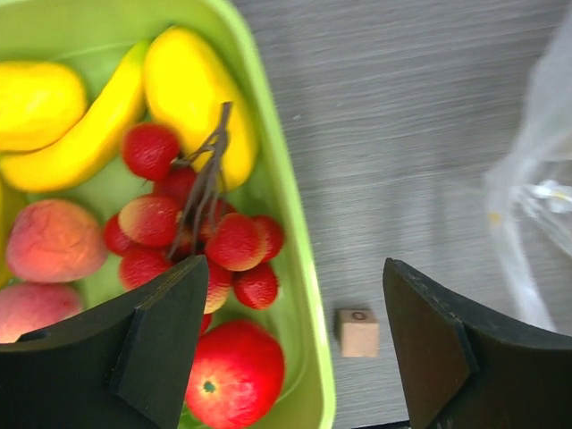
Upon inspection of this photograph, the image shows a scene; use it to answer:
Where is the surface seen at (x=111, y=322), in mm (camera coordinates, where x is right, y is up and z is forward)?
(-37, -23, 82)

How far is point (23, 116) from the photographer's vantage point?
10.84 inches

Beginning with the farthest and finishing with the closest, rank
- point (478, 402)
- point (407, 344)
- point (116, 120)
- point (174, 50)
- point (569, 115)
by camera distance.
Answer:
point (569, 115) → point (116, 120) → point (174, 50) → point (407, 344) → point (478, 402)

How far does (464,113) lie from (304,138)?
0.14 m

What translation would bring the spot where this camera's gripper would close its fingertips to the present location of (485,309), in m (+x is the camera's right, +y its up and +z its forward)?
(0.045, -0.004, -0.060)

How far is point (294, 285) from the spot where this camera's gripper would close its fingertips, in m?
0.17

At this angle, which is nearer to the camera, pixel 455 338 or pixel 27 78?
pixel 455 338

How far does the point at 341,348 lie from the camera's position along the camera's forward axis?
31.7 cm

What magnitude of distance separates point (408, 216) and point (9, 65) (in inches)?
12.56

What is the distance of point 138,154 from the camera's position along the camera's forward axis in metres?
0.26

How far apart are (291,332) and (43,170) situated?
235mm

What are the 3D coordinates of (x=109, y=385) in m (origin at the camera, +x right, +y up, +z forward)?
(-0.033, -0.032, 0.074)

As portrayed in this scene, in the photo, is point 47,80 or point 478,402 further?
point 47,80

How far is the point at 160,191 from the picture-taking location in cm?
27.6

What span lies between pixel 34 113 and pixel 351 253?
0.861 feet

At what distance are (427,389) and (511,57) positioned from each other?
313 mm

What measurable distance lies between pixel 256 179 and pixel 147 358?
0.756 feet

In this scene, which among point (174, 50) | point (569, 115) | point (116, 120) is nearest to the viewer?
point (174, 50)

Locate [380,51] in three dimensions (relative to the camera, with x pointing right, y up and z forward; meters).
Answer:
(0.077, 0.133, 0.311)

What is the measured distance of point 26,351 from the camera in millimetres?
52

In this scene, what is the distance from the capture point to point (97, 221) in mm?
329

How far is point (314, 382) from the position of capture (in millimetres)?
289

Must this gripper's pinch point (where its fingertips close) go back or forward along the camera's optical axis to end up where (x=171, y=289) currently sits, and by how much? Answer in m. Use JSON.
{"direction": "back", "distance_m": 0.043}

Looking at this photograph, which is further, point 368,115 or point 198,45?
point 368,115

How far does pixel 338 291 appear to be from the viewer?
1.109 ft

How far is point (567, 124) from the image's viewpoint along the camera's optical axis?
0.31 metres

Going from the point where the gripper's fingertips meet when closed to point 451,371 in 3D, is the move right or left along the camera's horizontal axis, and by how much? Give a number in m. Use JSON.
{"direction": "right", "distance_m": 0.033}
